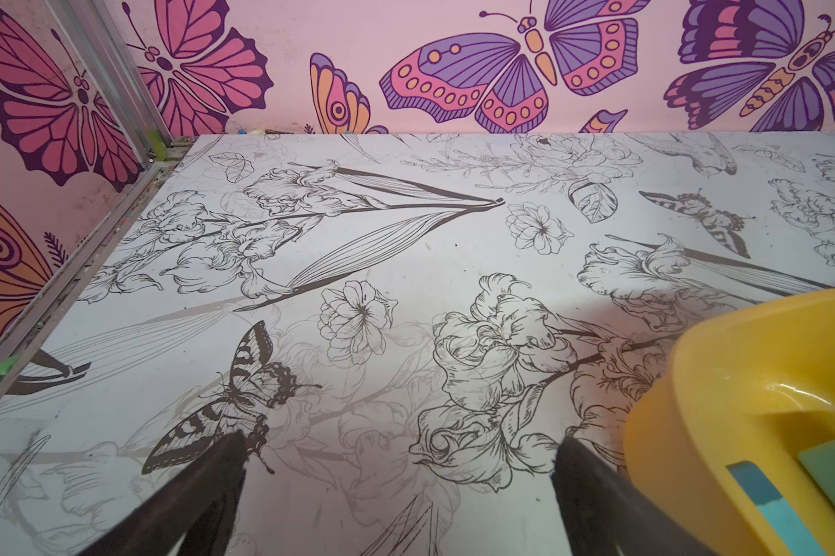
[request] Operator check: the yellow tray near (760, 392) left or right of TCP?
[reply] Looks like right.
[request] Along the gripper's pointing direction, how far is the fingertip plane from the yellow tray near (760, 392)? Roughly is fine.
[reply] 7 centimeters forward.
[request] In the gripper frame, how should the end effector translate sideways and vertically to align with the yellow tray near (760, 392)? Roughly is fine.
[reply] It's 21 centimeters right and 5 centimeters down in the gripper's frame.
